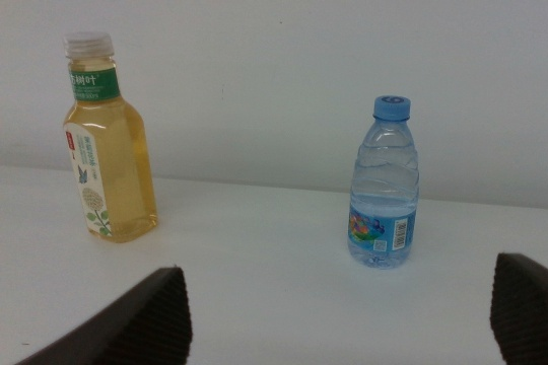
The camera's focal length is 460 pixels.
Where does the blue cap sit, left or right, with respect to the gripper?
right
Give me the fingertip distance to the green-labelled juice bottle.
39.1 cm
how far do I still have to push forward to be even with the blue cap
32.4 cm
